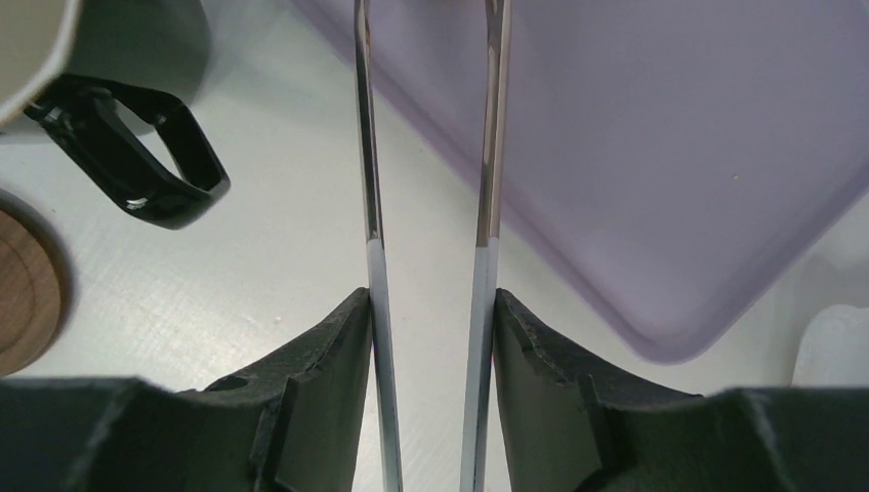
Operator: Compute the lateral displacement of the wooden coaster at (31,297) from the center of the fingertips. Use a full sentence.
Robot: To be in line with the wooden coaster at (31,297), the fingertips should slide 183 mm to the left.
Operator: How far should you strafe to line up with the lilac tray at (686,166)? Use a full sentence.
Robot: The TCP must translate sideways to align with the lilac tray at (686,166), by 133 mm to the right.
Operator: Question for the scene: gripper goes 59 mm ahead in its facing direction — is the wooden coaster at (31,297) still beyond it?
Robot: No.
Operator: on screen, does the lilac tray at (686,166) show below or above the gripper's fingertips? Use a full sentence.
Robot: The lilac tray at (686,166) appears above the gripper's fingertips in the photo.
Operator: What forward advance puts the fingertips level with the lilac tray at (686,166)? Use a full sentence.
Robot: For the fingertips to be even with the lilac tray at (686,166), the arm must advance 98 mm.
